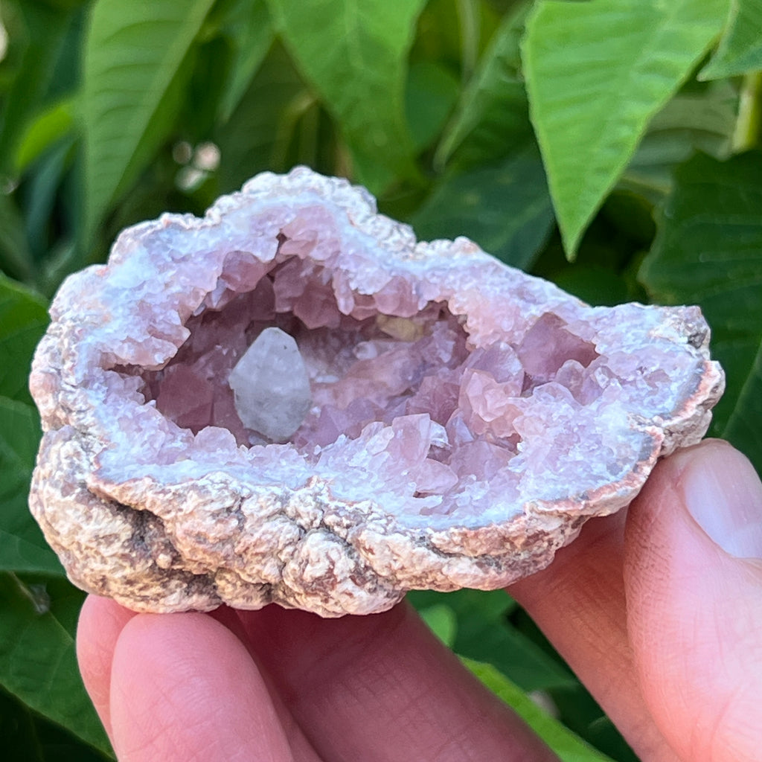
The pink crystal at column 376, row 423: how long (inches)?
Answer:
approximately 2.7 inches
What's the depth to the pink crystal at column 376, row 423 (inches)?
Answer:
approximately 5.2 inches
